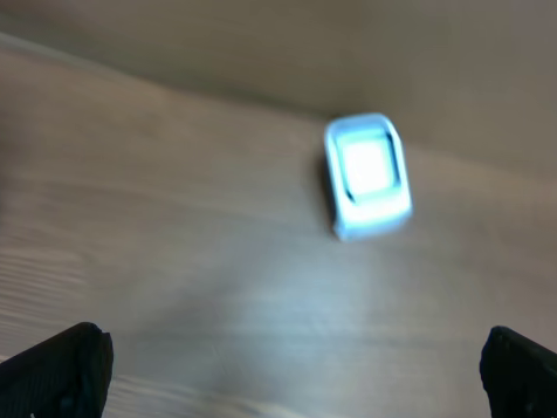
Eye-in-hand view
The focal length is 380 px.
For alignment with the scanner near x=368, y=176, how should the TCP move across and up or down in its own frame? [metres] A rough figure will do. Right by 0.09 metres, then down by 0.09 metres.
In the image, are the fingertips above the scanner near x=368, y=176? No.
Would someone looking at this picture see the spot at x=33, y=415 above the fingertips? No.
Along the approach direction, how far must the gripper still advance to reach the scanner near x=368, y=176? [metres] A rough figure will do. ~0.35 metres.
